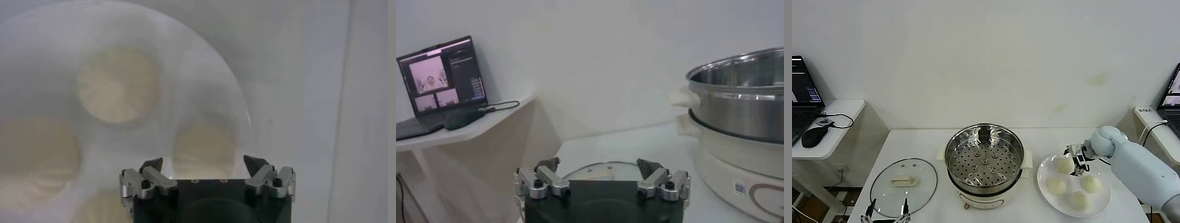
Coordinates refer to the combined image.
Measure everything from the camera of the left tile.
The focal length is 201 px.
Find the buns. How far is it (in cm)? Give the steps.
Pixel: (118, 85)
Edges: (79, 85), (157, 85)
Apparent size = 157 - 79 = 78 px
Actual size ≈ 8.2 cm
Depth = focal length * actual size / apparent size = 201 * 8.2 / 78 = 21.1 cm
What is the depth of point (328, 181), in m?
0.344
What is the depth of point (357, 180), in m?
0.337
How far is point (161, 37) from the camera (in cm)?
21.7
